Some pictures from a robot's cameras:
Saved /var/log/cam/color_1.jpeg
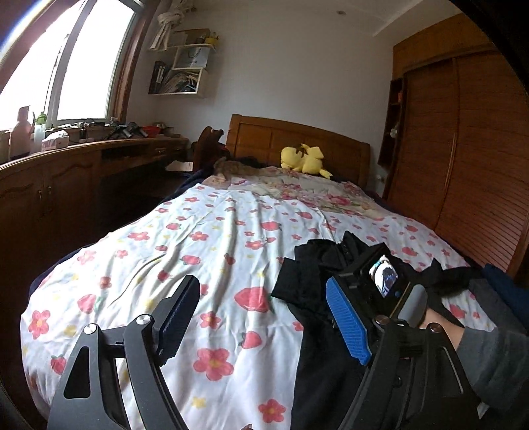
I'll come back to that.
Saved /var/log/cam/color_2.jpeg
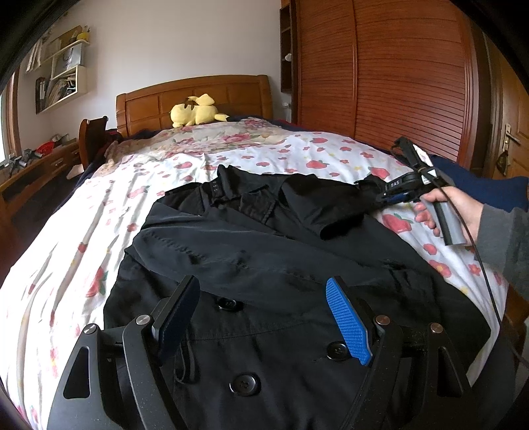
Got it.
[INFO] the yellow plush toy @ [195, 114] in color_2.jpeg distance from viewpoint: 133 centimeters
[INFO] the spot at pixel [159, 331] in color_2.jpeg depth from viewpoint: 7 centimeters
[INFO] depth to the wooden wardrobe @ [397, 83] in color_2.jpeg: 66 centimeters
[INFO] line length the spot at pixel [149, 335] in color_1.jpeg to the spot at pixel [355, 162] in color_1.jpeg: 212 centimeters
